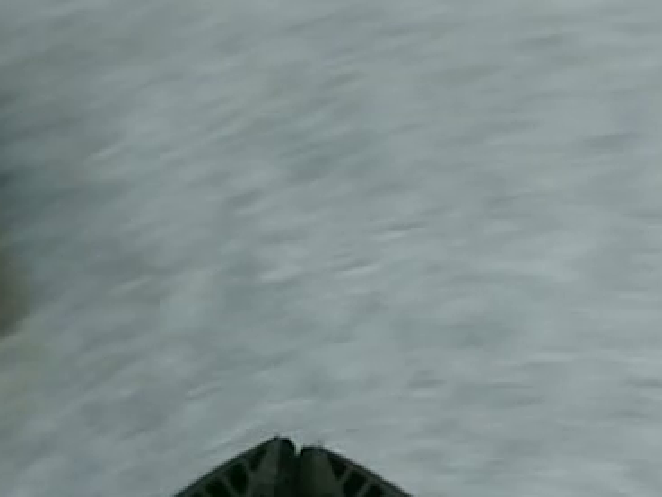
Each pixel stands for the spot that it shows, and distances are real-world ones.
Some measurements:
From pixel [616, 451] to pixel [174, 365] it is 17.5 cm.
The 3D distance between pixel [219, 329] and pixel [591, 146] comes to 17.4 cm.
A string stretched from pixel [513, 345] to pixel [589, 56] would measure 13.3 cm.
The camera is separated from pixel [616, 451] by 31.3 cm.
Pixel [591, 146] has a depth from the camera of 34.5 cm.
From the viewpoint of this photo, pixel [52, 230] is 31.0 cm away.
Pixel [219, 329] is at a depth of 30.7 cm.
